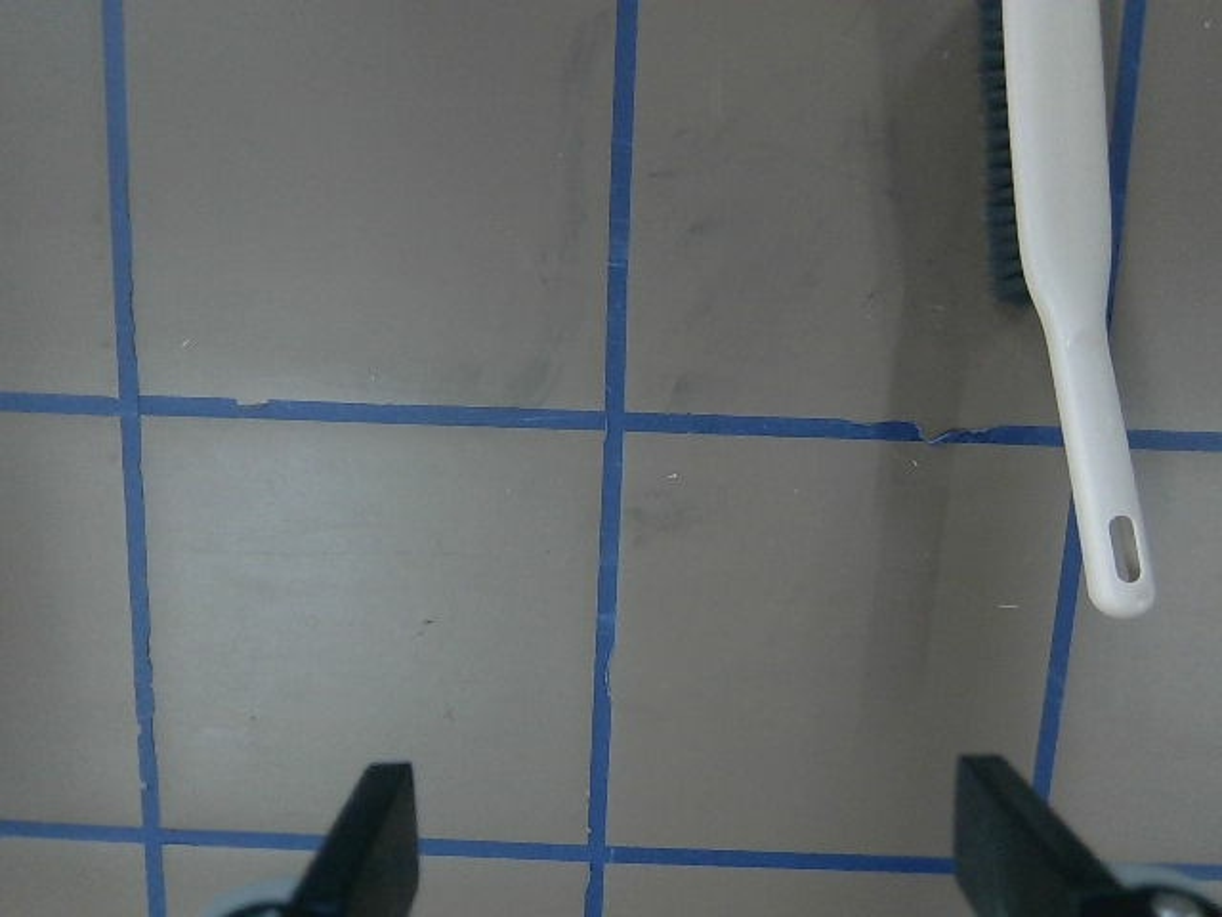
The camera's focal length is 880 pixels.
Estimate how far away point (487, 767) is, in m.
0.479
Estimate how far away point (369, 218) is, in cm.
42.9
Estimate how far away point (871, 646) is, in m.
0.464
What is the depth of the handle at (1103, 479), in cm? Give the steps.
Actual size ~ 12.2 cm
Endpoints: (1079, 330), (1125, 616)
Apparent size = sqrt((1125 - 1079)**2 + (616 - 330)**2) = 290 px
Distance = focal length * actual size / apparent size = 880 * 12.2 / 290 = 37.0 cm
